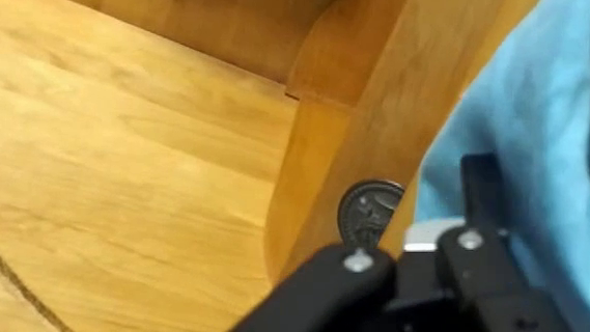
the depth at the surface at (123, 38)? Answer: 629 millimeters
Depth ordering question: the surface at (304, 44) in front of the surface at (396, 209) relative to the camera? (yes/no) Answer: no
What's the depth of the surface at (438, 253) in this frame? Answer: 123 millimeters
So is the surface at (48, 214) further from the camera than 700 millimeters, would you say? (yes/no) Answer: no
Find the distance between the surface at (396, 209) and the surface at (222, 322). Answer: 201 millimeters
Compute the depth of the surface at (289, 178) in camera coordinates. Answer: 538 millimeters
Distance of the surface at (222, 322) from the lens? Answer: 412 millimeters
